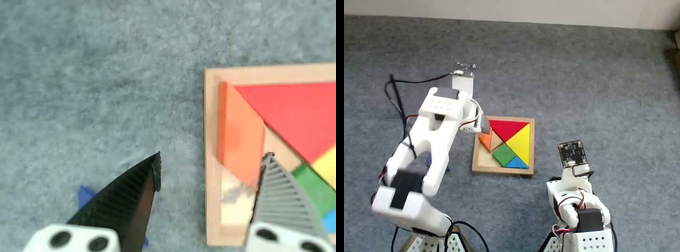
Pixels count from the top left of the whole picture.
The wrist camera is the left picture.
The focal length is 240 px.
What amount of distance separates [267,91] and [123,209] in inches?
3.73

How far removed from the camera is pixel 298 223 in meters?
0.076

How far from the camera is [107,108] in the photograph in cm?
14.4

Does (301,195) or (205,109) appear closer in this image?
(301,195)

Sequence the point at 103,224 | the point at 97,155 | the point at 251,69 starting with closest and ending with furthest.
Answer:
the point at 103,224, the point at 251,69, the point at 97,155

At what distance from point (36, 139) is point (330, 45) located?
0.180m

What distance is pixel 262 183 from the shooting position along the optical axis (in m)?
0.098

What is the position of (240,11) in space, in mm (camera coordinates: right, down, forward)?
(37, -60, 125)

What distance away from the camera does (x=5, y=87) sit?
0.467ft

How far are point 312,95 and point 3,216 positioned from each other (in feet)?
0.711

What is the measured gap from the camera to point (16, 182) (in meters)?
0.162

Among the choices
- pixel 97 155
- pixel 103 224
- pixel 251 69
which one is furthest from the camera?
pixel 97 155

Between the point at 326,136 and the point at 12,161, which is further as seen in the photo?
the point at 12,161

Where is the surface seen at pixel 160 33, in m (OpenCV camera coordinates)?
(-0.004, -0.050, 0.130)

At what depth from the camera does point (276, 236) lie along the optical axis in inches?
2.81

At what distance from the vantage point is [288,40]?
128 mm

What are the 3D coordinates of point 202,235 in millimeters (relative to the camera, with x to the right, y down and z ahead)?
(24, 78, 170)

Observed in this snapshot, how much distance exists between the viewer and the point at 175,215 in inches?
6.51

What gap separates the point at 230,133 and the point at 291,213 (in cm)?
5.7

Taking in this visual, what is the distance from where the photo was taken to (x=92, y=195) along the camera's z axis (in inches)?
6.13

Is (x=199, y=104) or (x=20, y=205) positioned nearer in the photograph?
(x=199, y=104)

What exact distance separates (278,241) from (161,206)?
104 mm

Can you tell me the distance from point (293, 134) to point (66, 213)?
157mm
